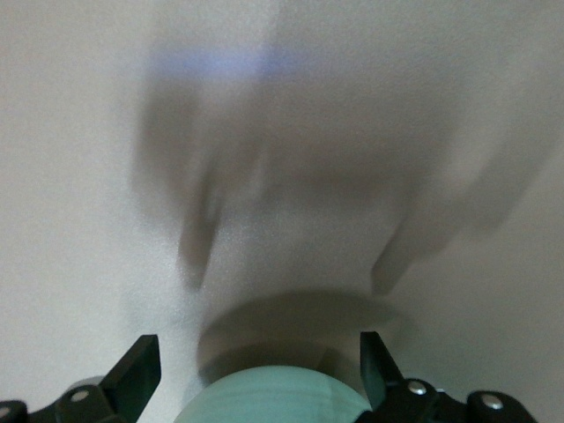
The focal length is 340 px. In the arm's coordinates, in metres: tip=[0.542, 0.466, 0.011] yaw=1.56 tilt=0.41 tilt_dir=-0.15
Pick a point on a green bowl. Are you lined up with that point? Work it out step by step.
Green bowl: at (273, 397)
Spot straight below the gripper: (264, 316)
Offset right in the picture ≈ 0.007 m
Offset up in the picture ≈ -0.011 m
Picture right, in the arm's axes = (cos(yaw), sin(yaw)) = (cos(1.56), sin(1.56)) = (0.011, 1.000)
Picture up, in the arm's axes = (-sin(yaw), cos(yaw)) = (-1.000, 0.011)
Move = offset right × picture right + offset up × picture up = 0.007 × (0.011, 1.000) + (-0.011) × (-1.000, 0.011) = (0.011, 0.007) m
Target = tip + move = (0.542, 0.466) + (0.011, 0.007) = (0.553, 0.473) m
Distance to move = √(0.011² + 0.007²) = 0.013 m
Lined up (within 0.02 m)? 0.013 < 0.02, so yes
